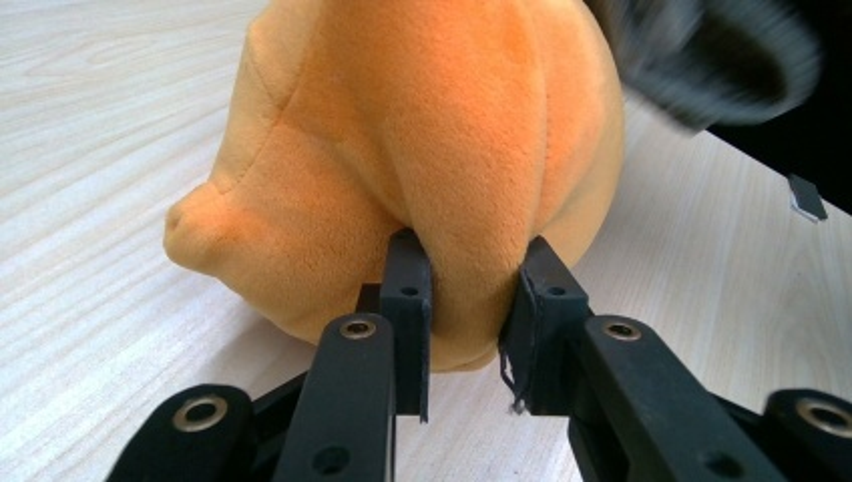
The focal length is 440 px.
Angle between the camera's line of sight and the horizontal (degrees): 48
